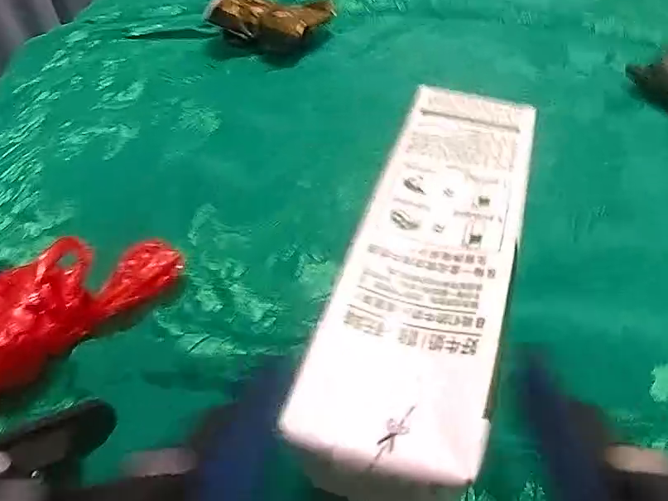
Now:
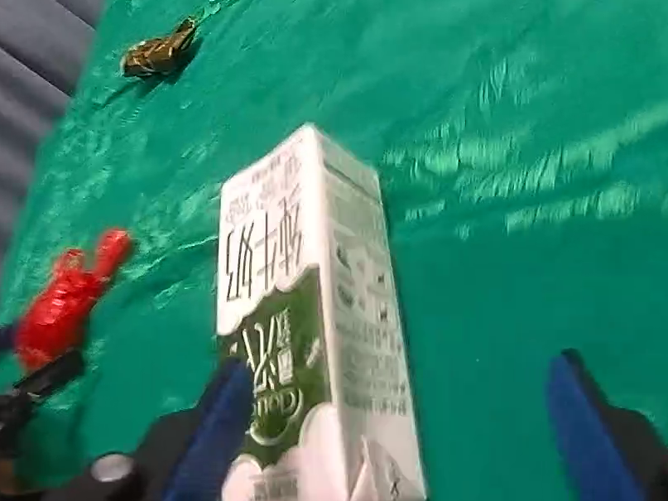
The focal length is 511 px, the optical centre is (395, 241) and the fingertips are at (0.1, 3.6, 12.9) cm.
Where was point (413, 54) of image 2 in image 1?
out of view
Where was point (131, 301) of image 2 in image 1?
[172, 381]
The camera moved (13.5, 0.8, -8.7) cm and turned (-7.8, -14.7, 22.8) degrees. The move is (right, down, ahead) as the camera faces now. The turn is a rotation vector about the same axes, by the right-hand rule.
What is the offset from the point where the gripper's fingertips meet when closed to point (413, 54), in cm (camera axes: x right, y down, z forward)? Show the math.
Same point in image 1: out of view, so can't triangulate
Depth ≈ 22.1 cm
Right of the camera ≈ 0.8 cm
Down from the camera ≈ -8.5 cm
From the fingertips = (right, down, depth) − fingertips = (0.8, -8.5, 22.1) − (0.1, 3.6, 12.9) = (0.7, -12.1, 9.2) cm
Would the fingertips close on that exact spot? no
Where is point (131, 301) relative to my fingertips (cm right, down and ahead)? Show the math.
Same point in image 1: (172, 381)
Lens distortion: too large to triangulate
Depth ≈ 26.3 cm
Right of the camera ≈ -15.1 cm
Down from the camera ≈ 3.4 cm
From the fingertips = (right, down, depth) − fingertips = (-15.1, 3.4, 26.3) − (0.1, 3.6, 12.9) = (-15.2, -0.2, 13.4) cm
Would the fingertips close on that exact spot? no
